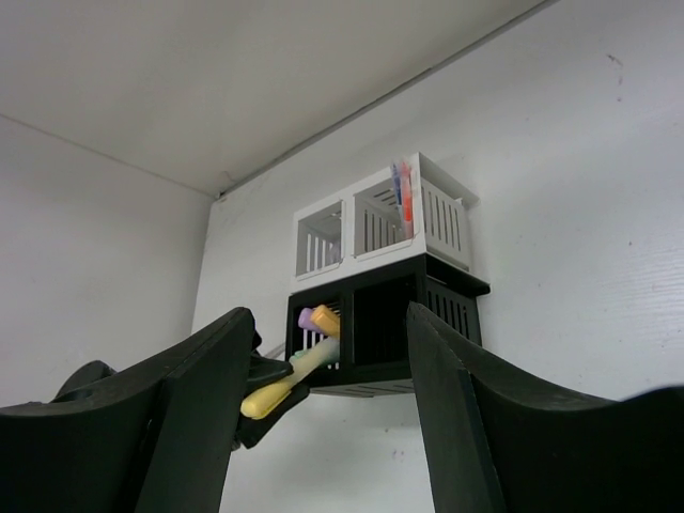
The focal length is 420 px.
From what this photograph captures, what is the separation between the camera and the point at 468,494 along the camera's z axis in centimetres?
7.7

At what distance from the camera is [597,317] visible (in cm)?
37.9

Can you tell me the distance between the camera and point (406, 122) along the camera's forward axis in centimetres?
62.7

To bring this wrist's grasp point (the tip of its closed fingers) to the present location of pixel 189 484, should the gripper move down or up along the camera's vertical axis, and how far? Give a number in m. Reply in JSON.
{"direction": "down", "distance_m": 0.029}

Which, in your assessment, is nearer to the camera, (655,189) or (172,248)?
(655,189)

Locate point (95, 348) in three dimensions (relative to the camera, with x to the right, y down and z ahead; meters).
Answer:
(-0.479, 0.173, 0.807)

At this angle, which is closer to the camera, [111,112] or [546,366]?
[546,366]

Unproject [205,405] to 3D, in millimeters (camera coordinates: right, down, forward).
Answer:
(-33, 35, 100)

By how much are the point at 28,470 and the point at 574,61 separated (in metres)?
0.57

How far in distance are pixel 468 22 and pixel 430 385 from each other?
59.7 centimetres

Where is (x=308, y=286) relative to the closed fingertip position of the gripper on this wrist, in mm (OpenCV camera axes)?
(-34, 11, 323)

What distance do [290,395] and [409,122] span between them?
17.05 inches

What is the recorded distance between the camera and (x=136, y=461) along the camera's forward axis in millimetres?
67

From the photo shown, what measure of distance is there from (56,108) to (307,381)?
0.72 metres

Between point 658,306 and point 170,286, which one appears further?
point 170,286

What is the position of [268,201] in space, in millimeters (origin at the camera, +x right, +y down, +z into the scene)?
(-149, -115, 836)

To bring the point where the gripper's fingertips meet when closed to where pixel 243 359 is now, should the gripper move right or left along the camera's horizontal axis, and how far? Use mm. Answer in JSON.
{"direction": "left", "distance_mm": 27}

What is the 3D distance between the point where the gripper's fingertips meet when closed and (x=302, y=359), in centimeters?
30.2

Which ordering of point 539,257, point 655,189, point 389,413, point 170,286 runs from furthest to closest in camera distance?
point 170,286
point 389,413
point 539,257
point 655,189

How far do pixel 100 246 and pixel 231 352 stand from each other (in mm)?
871

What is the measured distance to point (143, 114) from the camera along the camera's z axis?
0.78 metres

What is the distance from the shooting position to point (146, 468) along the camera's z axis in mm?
71

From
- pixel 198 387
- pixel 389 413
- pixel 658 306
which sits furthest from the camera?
pixel 389 413

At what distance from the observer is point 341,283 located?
437 millimetres

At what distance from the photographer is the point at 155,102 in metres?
0.74

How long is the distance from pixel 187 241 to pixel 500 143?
744 millimetres

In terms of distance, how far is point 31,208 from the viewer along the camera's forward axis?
0.79 m
